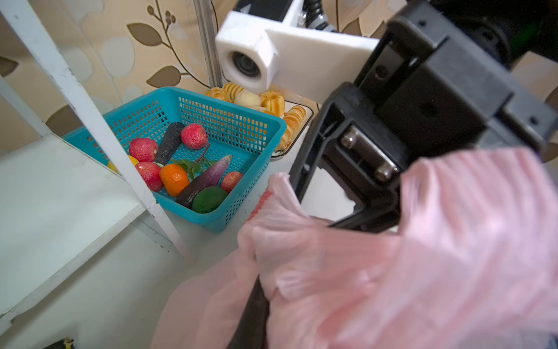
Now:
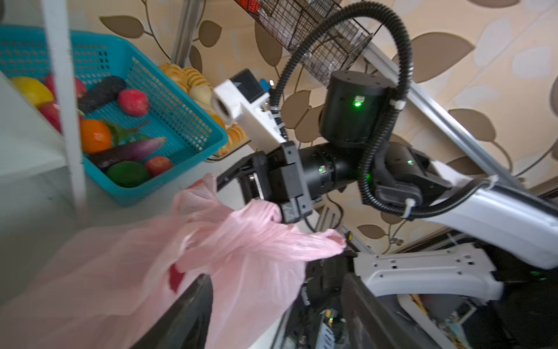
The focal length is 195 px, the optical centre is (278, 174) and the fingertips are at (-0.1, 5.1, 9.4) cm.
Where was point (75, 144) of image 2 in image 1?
[143, 185]
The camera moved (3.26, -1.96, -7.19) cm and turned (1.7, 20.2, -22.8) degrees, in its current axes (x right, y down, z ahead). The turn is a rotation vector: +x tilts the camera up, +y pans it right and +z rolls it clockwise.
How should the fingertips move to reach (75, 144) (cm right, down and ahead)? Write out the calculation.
Same point in image 1: (143, 185)
Lens distortion: small
Corrected for the turn = (143, 185) rotated by (-1.7, -20.2, 22.8) degrees = (12, 104)
Shift in x = 12 - 75 = -63 px
Pixels from centre = 12 - 278 = -266 px
Depth = (focal length * move right - pixels from centre * move ahead) / shift = (195 * 3.26 - (-266) * (-7.19)) / (-63) = (635.7 - 1912.54) / (-63) = -1276.84 / (-63) = 20.3 cm
Right of the camera: about -21.2 cm
Down from the camera: about -2.9 cm
Offset = (right, down, depth) - fingertips = (-21.2, -2.9, 20.3) - (-0.1, 5.1, 9.4) = (-21.1, -8.0, 10.9) cm
Between the fingers? no
